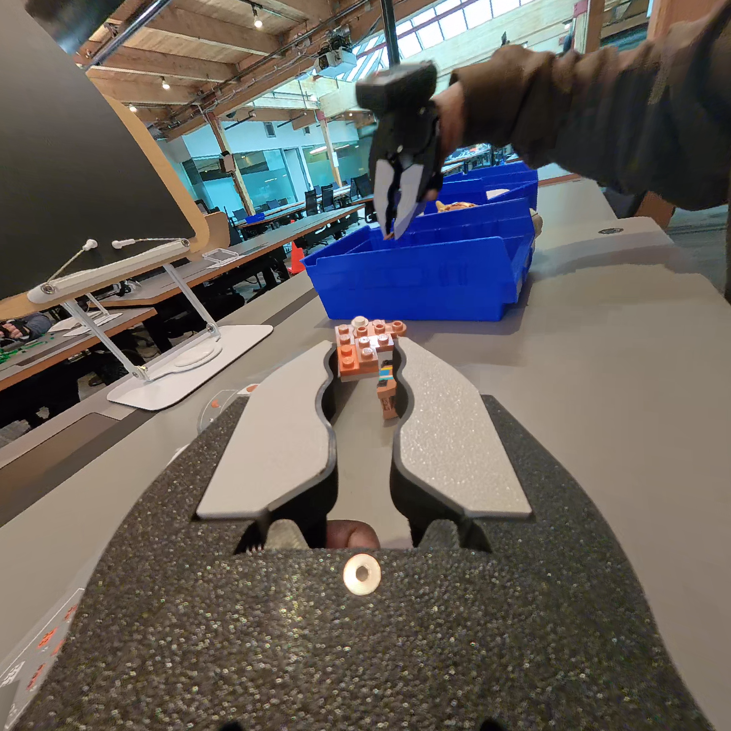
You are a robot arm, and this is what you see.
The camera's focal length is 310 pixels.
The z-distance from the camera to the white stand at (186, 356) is 48.8 centimetres.
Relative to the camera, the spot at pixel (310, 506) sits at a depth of 7.1 centimetres.
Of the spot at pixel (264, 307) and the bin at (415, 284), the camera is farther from the spot at pixel (264, 307).
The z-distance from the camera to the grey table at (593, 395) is 24.3 centimetres.
